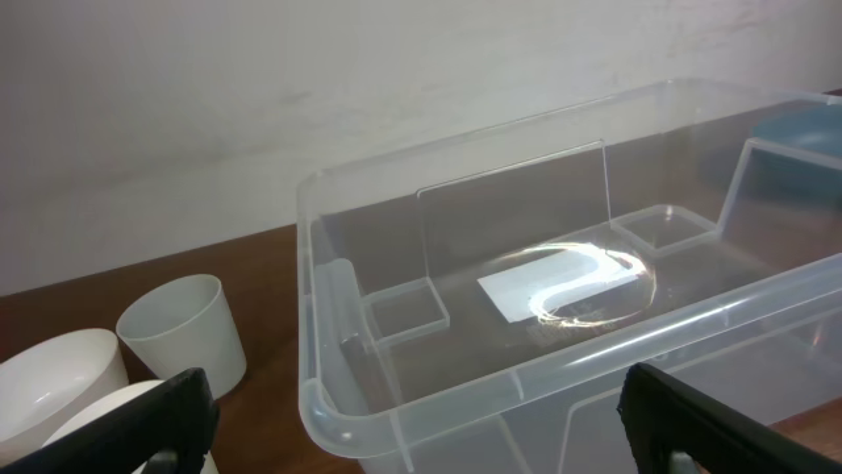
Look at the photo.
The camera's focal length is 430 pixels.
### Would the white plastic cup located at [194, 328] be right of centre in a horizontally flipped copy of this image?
yes

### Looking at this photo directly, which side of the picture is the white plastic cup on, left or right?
left

